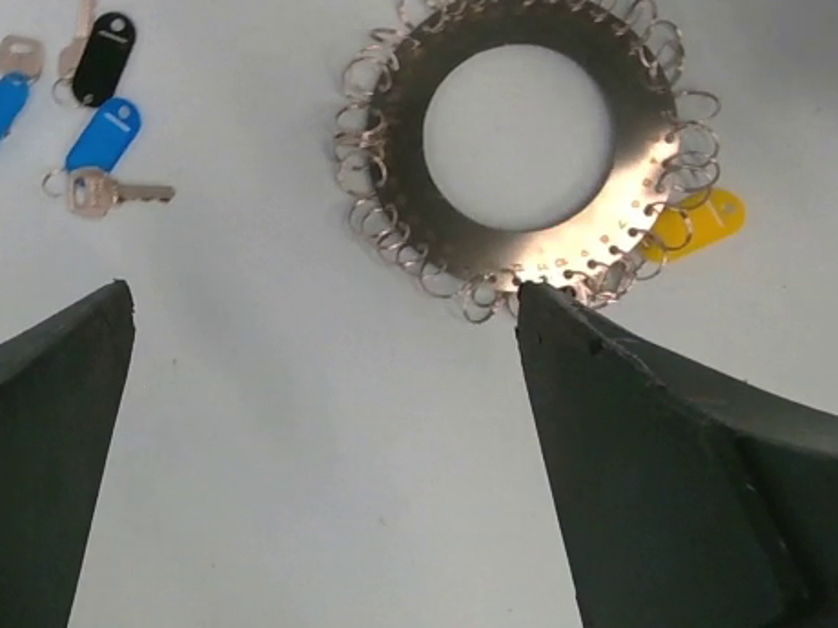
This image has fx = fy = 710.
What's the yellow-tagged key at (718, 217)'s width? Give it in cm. 2.2 cm.
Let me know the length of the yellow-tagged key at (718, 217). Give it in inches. 1.9 in.
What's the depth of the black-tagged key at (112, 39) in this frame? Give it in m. 0.347 m.
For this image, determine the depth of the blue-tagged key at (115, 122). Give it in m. 0.344 m.
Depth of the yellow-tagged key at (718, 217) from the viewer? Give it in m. 0.314 m.
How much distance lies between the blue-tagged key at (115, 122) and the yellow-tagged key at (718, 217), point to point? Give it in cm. 28.1 cm.
